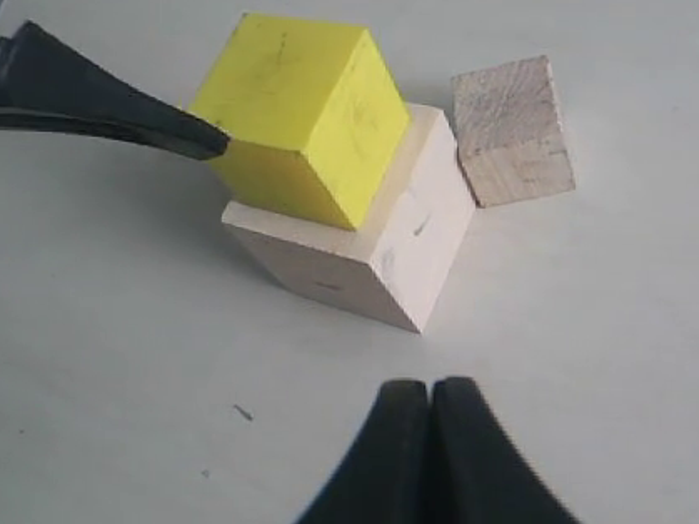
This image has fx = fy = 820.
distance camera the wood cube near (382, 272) 350mm
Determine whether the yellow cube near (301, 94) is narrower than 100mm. Yes
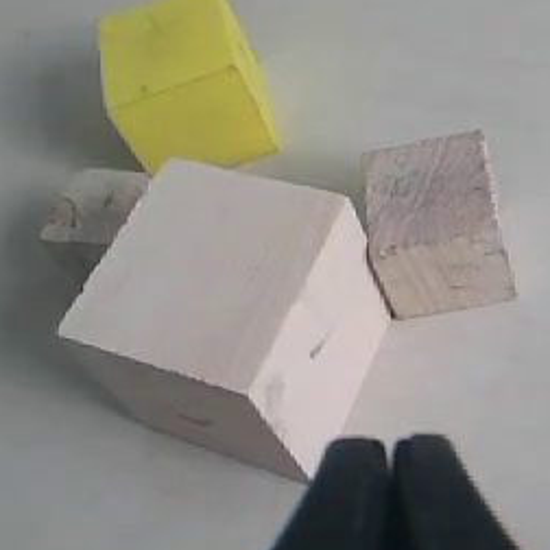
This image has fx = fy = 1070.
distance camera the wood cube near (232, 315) 360mm
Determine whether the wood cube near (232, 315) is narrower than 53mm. No
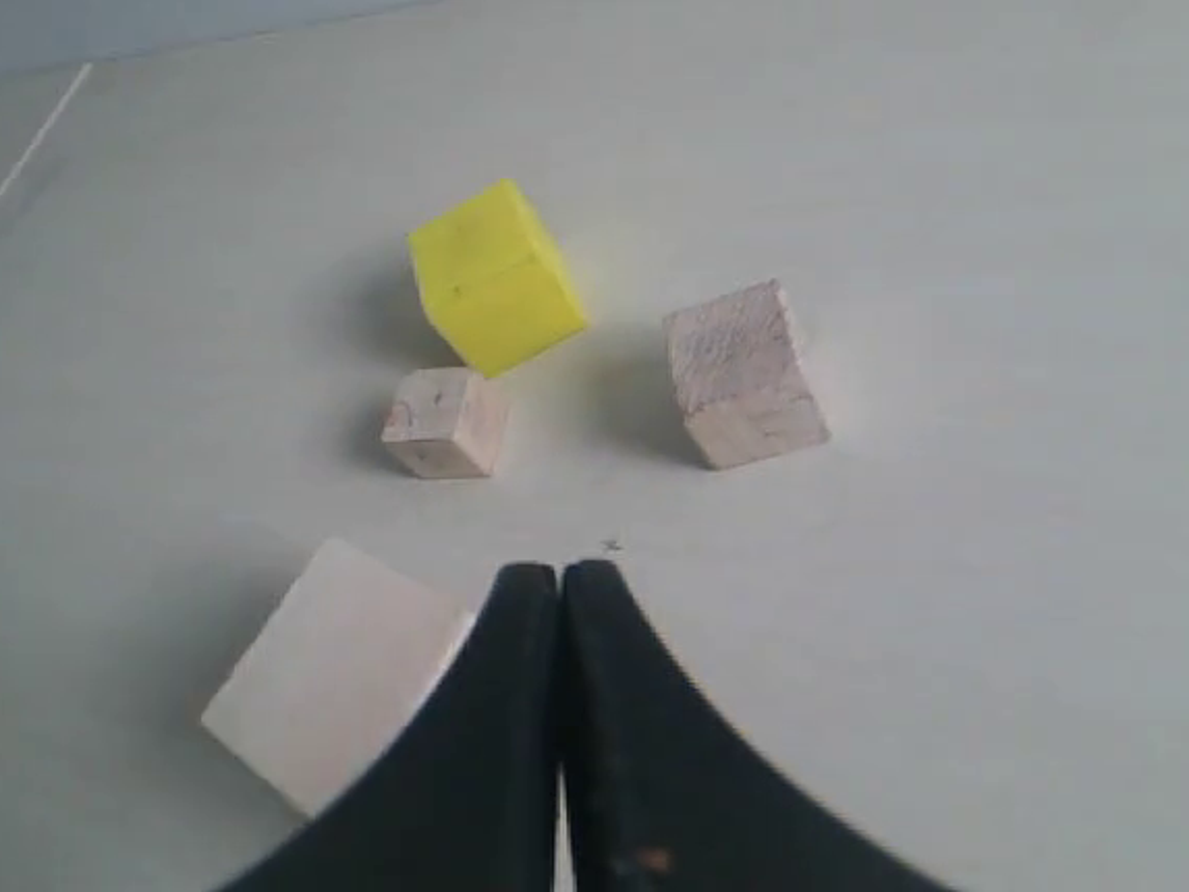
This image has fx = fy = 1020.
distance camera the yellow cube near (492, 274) 472mm
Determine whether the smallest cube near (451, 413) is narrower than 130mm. Yes
